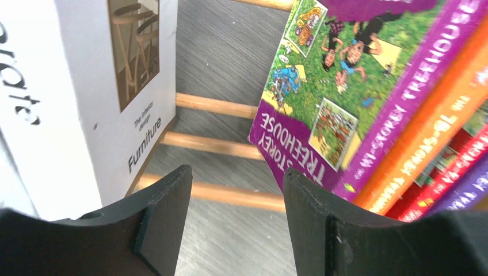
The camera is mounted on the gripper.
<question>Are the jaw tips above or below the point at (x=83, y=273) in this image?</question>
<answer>above</answer>
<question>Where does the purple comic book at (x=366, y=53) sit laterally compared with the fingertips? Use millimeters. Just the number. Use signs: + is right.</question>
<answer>+76</answer>
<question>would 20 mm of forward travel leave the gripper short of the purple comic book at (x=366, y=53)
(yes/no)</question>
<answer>yes</answer>
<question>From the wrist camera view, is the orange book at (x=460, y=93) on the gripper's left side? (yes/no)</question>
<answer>no</answer>
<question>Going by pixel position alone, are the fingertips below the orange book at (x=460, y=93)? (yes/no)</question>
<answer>yes</answer>
